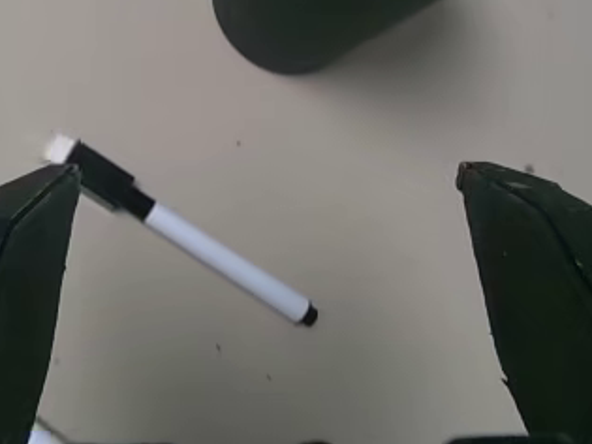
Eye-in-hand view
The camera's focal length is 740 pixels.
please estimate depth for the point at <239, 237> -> I'd estimate 259 mm.
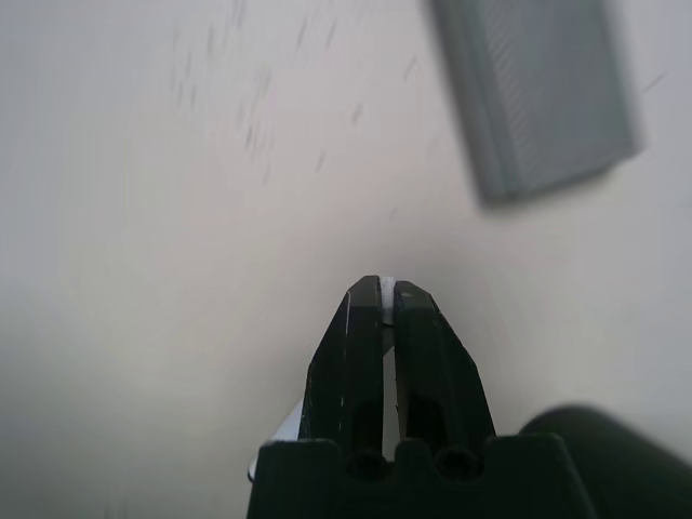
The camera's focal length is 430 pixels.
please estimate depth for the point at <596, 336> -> I'd estimate 183 mm.
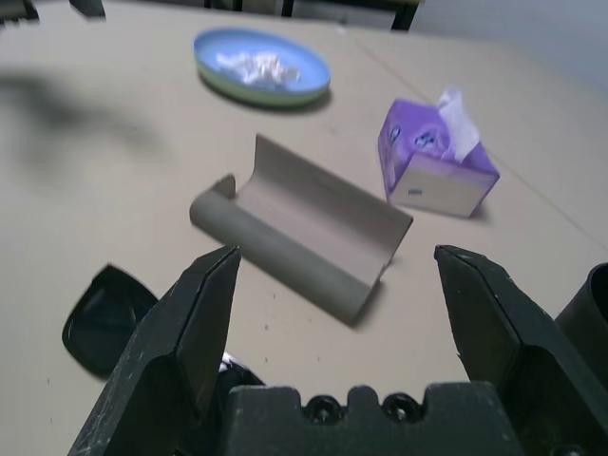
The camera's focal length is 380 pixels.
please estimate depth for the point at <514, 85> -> I'd estimate 824 mm.
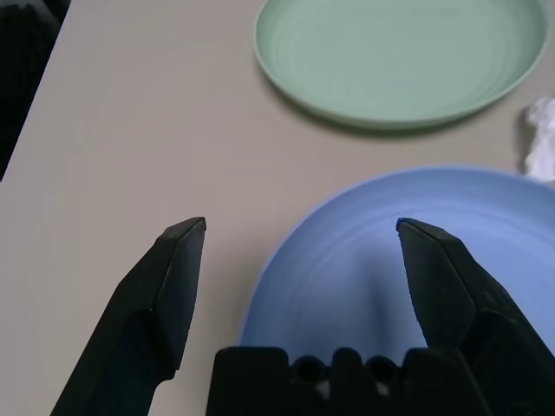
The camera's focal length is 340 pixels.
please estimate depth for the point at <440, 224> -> I'd estimate 177 mm.
